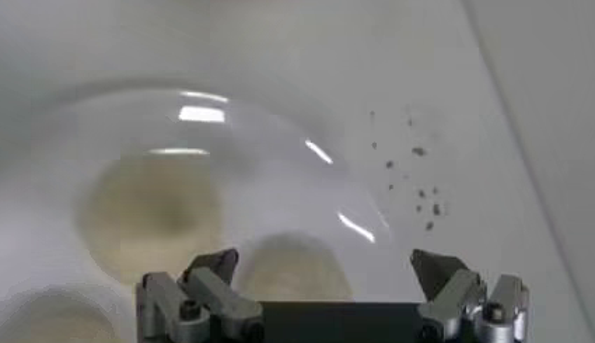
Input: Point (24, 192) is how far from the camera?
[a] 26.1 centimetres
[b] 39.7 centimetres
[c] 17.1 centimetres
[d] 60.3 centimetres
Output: [a]
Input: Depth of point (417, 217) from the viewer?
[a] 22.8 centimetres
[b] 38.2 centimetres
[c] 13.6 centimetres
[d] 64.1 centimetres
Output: [b]
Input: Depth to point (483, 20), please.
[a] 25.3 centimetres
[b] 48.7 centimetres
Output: [b]
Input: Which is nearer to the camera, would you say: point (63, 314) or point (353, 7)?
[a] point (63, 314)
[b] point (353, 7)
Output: [a]
